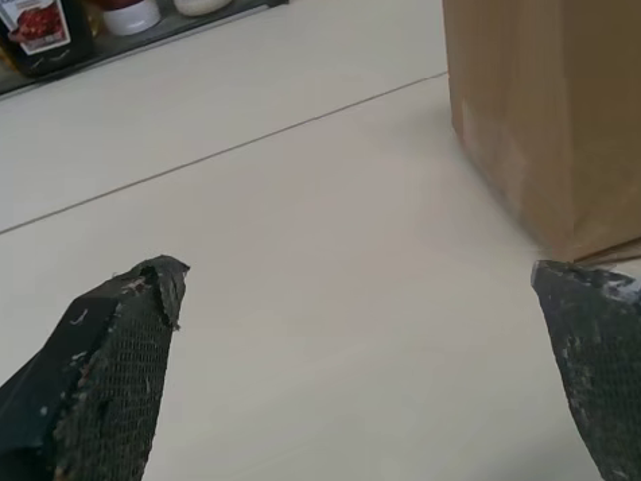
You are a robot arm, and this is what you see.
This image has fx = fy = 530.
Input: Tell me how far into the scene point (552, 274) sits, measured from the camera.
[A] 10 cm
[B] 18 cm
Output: A
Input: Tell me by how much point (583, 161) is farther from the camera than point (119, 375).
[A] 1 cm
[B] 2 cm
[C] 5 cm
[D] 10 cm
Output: D
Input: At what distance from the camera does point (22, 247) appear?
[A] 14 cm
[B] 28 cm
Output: B
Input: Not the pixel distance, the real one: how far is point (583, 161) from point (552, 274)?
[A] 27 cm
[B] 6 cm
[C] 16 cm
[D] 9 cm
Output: D
